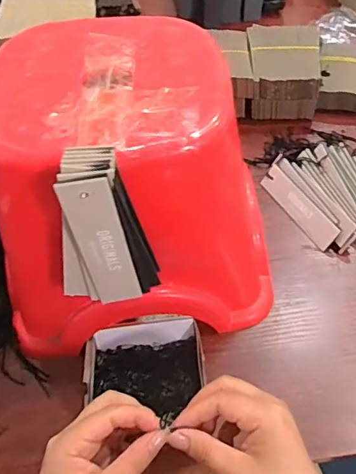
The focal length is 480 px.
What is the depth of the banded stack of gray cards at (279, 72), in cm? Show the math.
Endpoints: (283, 26), (283, 119)
Physical size ≈ 13.6 cm
Size in pixels = 119 - 26 = 93 px
Depth = focal length · physical size / size in pixels = 480 · 13.6 / 93 = 70.2 cm
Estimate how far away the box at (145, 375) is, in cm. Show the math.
Endpoints: (83, 371), (204, 371)
Physical size ≈ 11.4 cm
Size in pixels = 204 - 83 = 121 px
Depth = focal length · physical size / size in pixels = 480 · 11.4 / 121 = 45.2 cm
